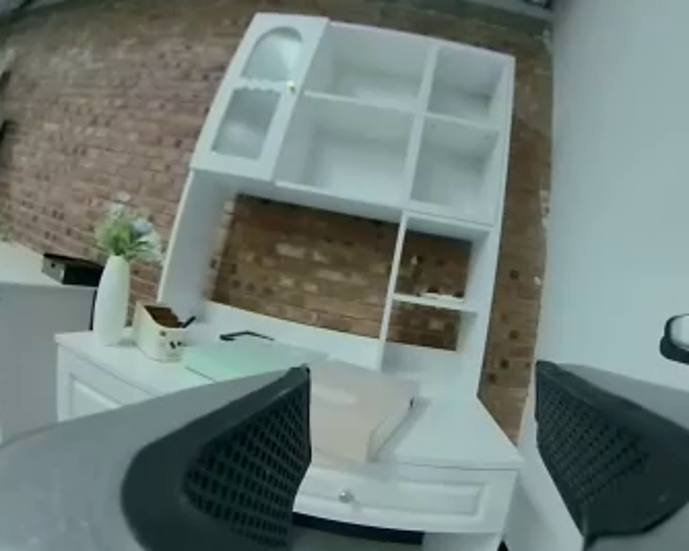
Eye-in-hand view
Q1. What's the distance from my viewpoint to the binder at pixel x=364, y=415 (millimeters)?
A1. about 533 millimeters

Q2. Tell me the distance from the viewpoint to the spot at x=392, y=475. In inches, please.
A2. about 19.2 inches

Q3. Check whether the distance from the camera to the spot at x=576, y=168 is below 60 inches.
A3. yes

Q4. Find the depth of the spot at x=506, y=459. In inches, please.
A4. about 18.5 inches

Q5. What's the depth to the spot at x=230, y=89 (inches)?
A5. about 37.2 inches

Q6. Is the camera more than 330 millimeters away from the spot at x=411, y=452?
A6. yes

